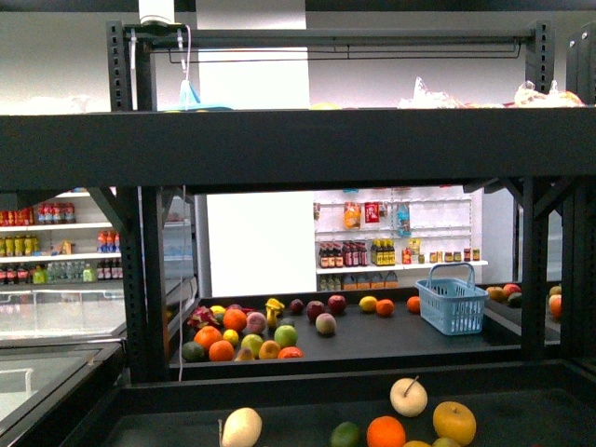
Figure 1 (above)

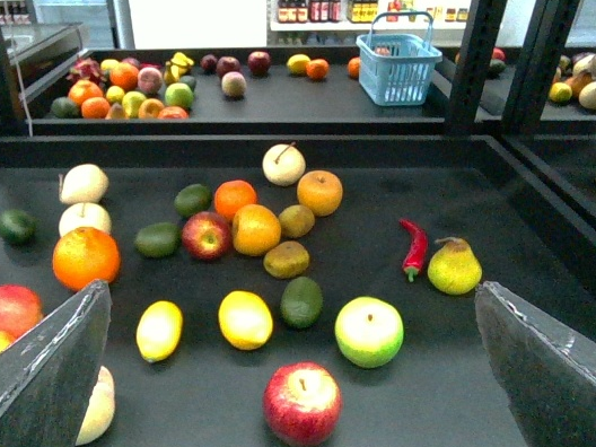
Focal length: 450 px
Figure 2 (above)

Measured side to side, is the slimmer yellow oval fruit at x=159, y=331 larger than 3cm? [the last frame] yes
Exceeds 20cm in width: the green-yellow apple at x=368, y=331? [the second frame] no
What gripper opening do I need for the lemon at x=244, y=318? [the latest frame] 7.0cm
